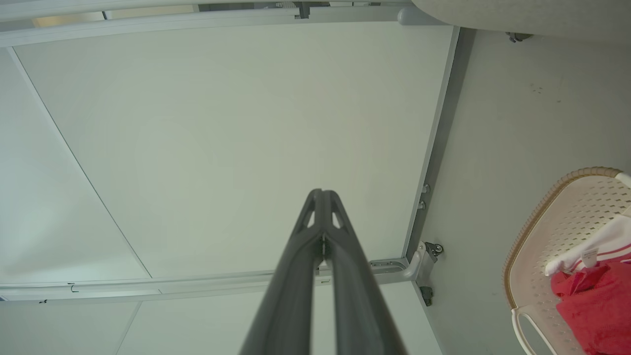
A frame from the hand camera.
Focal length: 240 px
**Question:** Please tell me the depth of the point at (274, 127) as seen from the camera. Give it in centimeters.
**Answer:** Roughly 76.2 centimeters from the viewpoint.

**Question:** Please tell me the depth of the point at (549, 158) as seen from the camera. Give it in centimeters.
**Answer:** Roughly 47.9 centimeters from the viewpoint.

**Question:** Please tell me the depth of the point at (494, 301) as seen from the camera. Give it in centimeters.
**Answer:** Roughly 66.4 centimeters from the viewpoint.

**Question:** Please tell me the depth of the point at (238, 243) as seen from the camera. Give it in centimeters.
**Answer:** Roughly 101.1 centimeters from the viewpoint.

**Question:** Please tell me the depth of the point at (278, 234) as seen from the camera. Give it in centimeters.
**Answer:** Roughly 100.4 centimeters from the viewpoint.

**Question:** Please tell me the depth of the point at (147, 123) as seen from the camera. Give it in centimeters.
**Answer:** Roughly 72.4 centimeters from the viewpoint.

